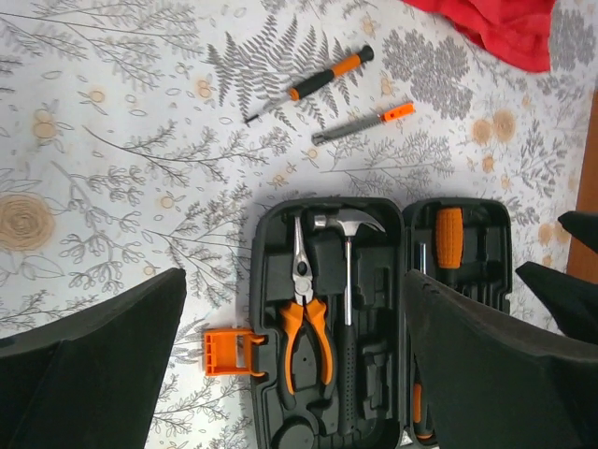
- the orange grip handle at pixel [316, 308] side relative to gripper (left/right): right
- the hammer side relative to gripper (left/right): right
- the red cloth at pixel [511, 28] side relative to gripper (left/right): right
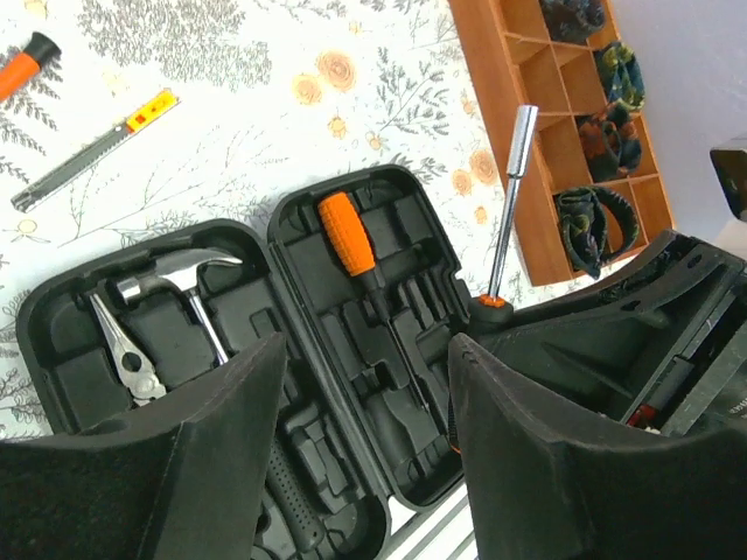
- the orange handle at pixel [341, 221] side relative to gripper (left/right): left
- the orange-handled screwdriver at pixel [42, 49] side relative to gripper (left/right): left
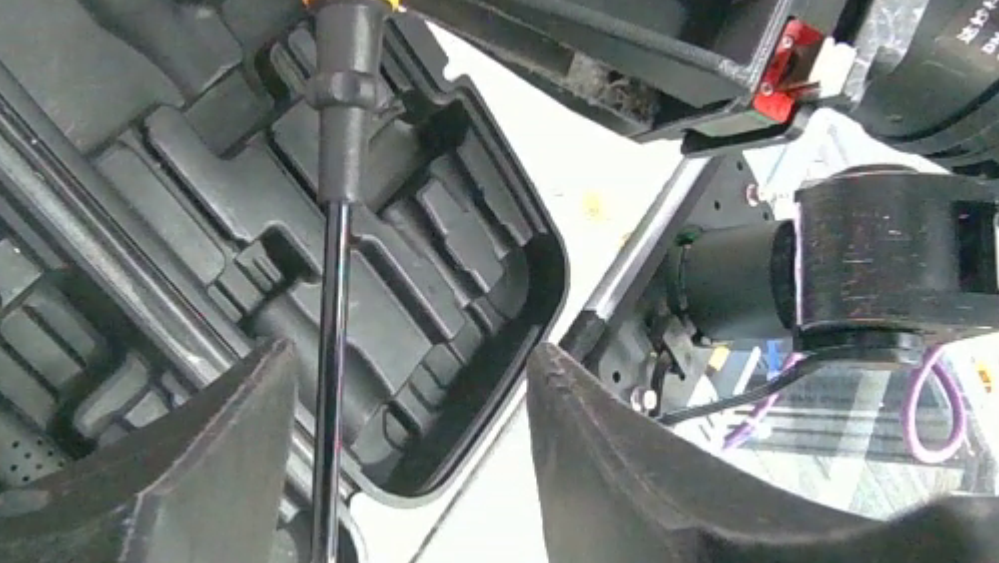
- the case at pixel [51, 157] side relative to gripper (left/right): left
